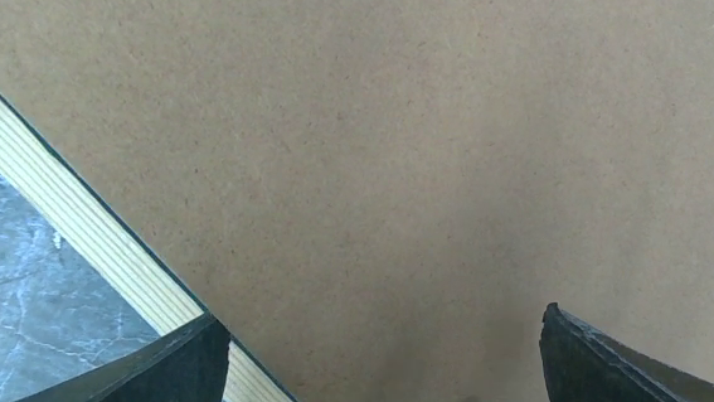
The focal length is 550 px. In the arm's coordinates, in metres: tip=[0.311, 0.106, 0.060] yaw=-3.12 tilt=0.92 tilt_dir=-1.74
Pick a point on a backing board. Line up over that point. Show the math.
Backing board: at (465, 145)
Where the gripper would land: (354, 307)
Error right in the image ≈ 0.041 m
Error up in the image ≈ 0.060 m
Image right, in the arm's axes = (cos(yaw), sin(yaw)) = (cos(-3.12), sin(-3.12)) = (-1.000, -0.022)
Image up, in the arm's axes = (-sin(yaw), cos(yaw)) = (0.022, -1.000)
Move = error right × image right + error up × image up = 0.041 × (-1.000, -0.022) + 0.060 × (0.022, -1.000) = (-0.040, -0.061) m
Goal = tip + move = (0.311, 0.106) + (-0.040, -0.061) = (0.271, 0.045) m
Distance to move = √((-0.040)² + (-0.061)²) = 0.073 m
Lined up before moving (within 0.02 m)? 0.073 ≥ 0.02, so no
